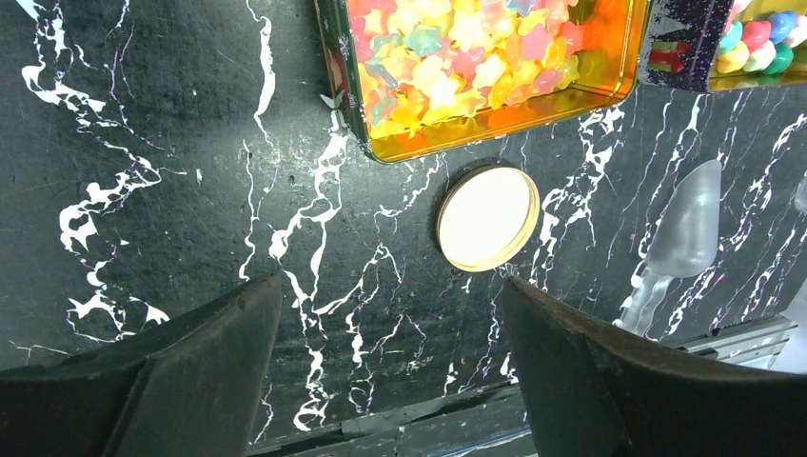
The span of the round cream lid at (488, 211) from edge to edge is 0.086 metres.
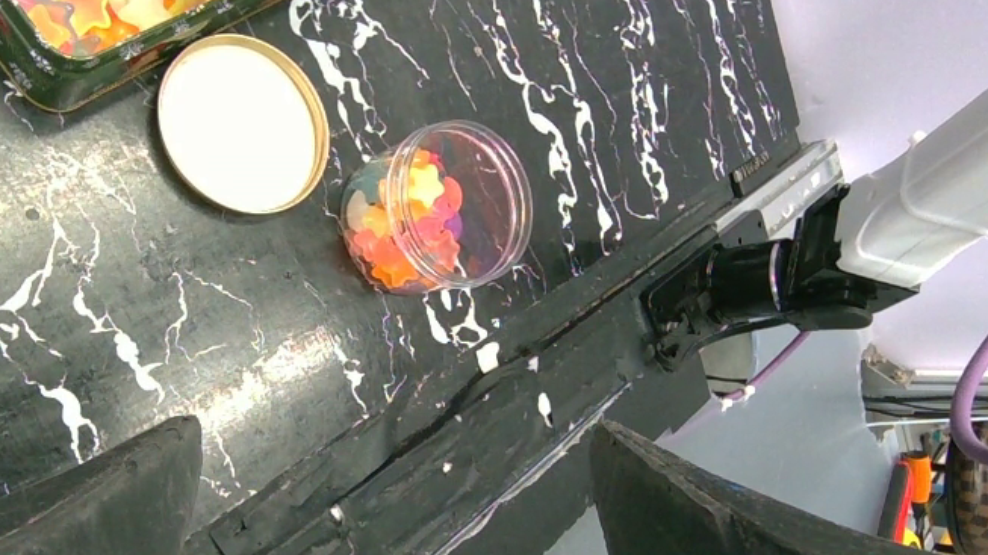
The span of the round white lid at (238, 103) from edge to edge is 0.084 metres.
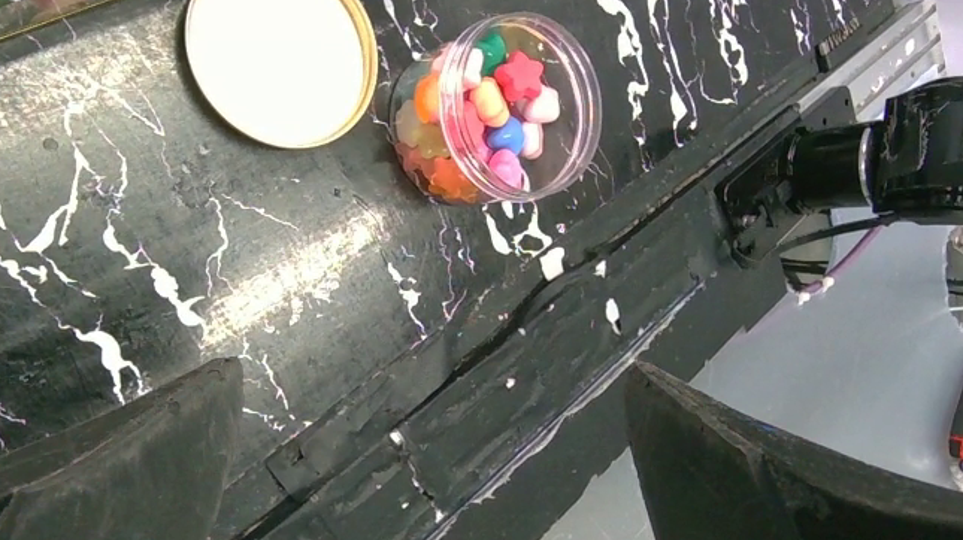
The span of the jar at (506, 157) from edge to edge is 0.102 metres.
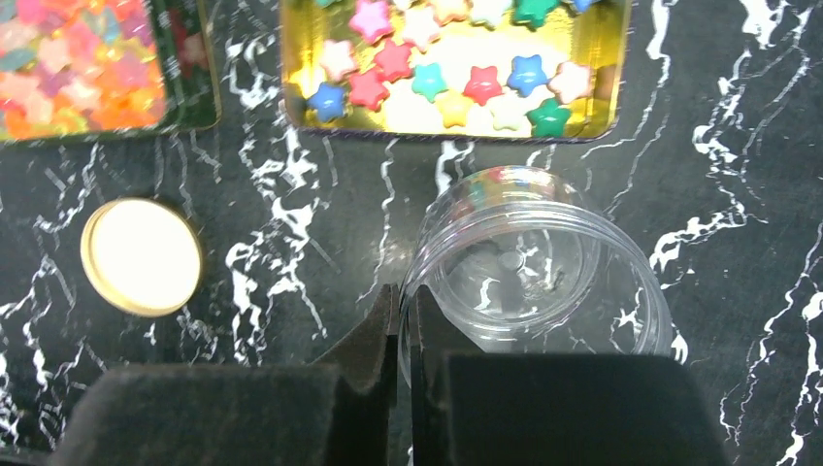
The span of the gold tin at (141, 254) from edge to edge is 0.085 metres.
